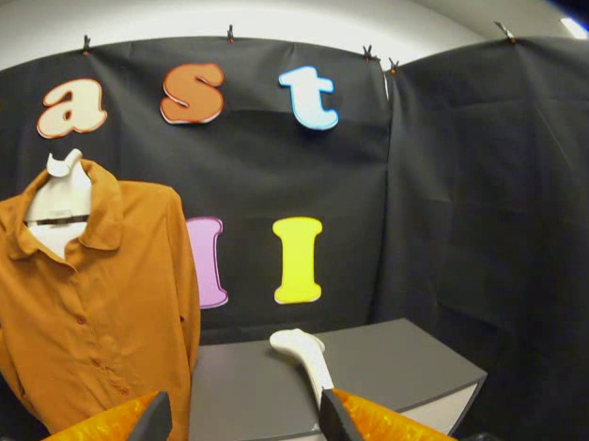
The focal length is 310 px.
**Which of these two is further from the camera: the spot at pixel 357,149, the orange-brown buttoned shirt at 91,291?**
the spot at pixel 357,149

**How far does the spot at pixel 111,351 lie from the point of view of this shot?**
41.7 cm

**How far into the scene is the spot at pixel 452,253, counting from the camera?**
96.8 cm

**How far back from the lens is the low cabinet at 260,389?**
44.4 cm

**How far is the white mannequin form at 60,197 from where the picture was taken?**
42.3 cm

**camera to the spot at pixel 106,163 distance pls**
78.8 cm

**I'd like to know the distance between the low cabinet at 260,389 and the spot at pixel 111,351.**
27.7 cm

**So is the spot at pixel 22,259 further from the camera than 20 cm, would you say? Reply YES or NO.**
YES

